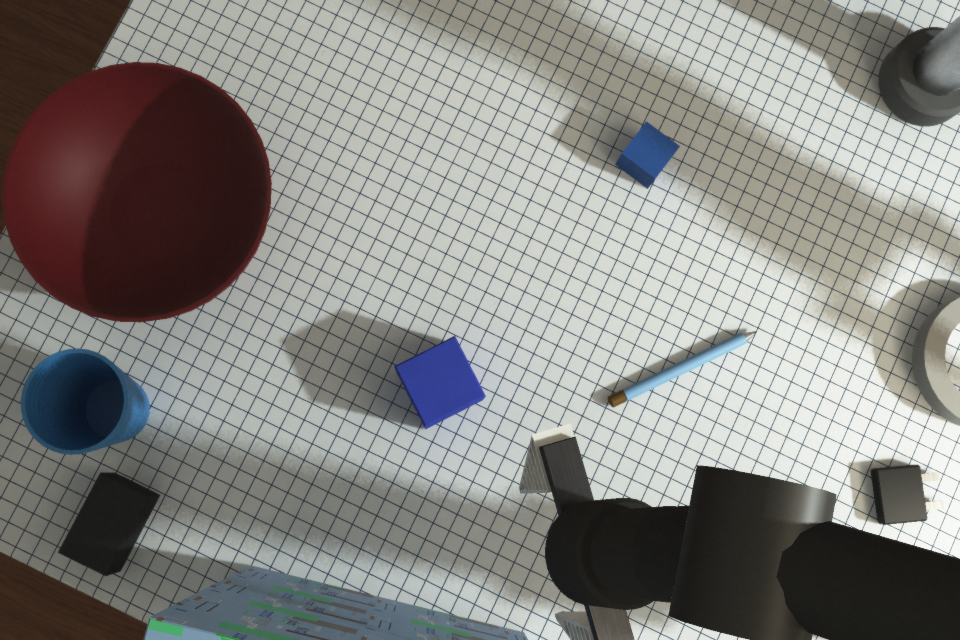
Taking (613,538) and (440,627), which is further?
(440,627)

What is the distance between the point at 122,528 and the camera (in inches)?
32.97

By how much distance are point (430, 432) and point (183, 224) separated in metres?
0.255

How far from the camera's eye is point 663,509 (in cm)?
55.3

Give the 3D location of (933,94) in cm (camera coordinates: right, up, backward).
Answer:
(36.1, 17.9, -91.5)

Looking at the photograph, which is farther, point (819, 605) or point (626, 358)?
point (626, 358)

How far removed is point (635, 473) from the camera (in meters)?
0.901

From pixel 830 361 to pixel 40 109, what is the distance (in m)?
0.635

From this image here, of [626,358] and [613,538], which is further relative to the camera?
[626,358]

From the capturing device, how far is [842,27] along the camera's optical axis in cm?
95.6

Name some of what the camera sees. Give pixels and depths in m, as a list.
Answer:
- bowl (137, 192): 0.909 m
- pen (679, 368): 0.903 m

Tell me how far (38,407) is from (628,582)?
1.498 ft

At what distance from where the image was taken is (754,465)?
0.905 meters

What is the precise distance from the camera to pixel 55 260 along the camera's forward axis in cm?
86.5

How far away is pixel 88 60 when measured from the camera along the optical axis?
1596 mm

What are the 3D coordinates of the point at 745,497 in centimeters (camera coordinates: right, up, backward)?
(10.8, -7.2, -46.9)

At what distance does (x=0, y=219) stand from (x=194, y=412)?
2.699 feet

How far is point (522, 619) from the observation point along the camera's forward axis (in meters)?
0.882
